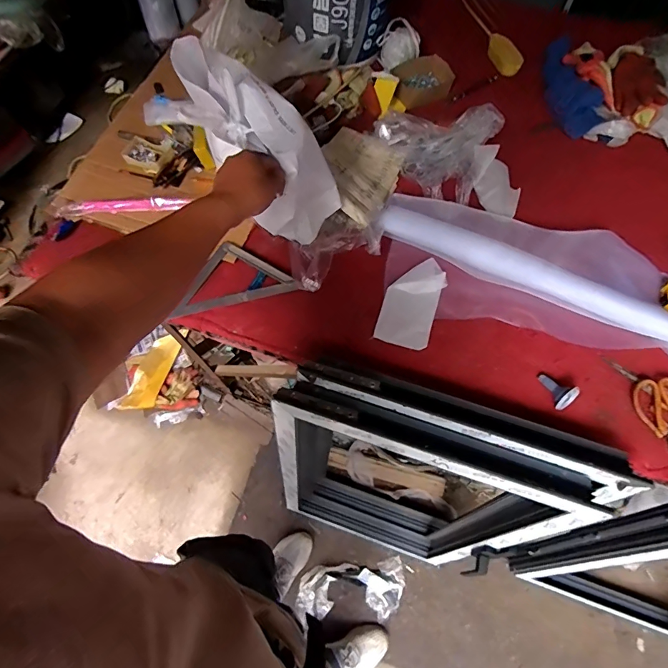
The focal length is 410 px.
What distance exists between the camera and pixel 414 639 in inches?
51.05

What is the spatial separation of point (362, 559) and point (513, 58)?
154.7 cm

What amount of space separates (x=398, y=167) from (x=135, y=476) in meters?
1.365

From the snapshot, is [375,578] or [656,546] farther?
[375,578]

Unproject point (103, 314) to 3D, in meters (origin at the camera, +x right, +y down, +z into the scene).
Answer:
(-0.214, -0.018, 0.381)

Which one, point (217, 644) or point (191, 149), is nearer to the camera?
point (217, 644)

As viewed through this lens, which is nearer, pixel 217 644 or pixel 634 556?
pixel 217 644

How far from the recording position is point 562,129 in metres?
0.982

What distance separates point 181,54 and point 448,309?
25.72 inches

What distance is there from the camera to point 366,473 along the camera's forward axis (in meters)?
1.457

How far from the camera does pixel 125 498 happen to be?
4.782ft

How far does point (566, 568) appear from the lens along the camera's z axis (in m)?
1.067

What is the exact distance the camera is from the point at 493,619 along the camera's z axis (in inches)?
51.60

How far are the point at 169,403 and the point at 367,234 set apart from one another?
1.110 metres

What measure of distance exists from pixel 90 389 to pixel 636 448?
2.758ft

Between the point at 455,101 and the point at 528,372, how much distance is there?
71.9 centimetres

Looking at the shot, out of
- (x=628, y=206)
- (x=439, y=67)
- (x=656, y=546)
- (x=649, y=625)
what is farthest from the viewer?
(x=649, y=625)

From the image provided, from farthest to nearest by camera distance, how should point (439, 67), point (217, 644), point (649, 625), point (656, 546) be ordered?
point (649, 625) → point (439, 67) → point (656, 546) → point (217, 644)

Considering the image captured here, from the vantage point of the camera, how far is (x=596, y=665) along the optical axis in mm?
1279

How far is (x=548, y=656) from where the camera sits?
127.4cm

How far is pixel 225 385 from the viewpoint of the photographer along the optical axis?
5.116ft

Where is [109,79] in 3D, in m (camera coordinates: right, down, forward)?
(-1.130, -1.282, 2.068)

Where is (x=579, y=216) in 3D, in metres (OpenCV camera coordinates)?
(0.558, -0.267, 0.932)
